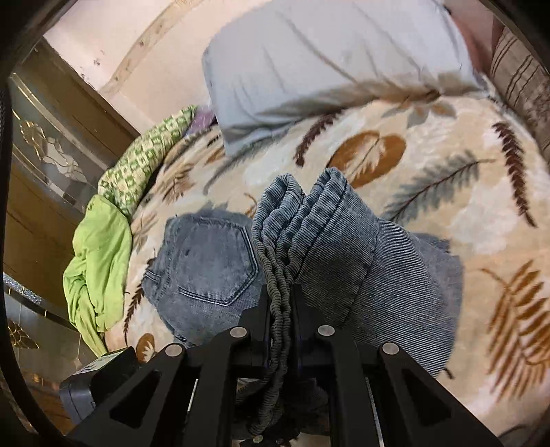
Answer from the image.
Input: What's the range from the camera to the point at (x=314, y=322)?
Output: around 8.4cm
Input: What's the depth to the grey pillow seen at (x=327, y=62)?
Output: around 30.0cm
Input: I want to know how far the feather-print blanket seen at (x=447, y=165) is from the camera.
Output: around 21.7cm
Input: Range to the green garment seen at (x=96, y=261)?
Output: around 43.2cm
Input: Of the two, the point at (x=224, y=348) and the point at (x=157, y=90), which one is farther back?
Output: the point at (x=157, y=90)
Input: Identify whichever of the point at (x=218, y=144) and the point at (x=411, y=333) lies farther from the camera.
Output: the point at (x=218, y=144)
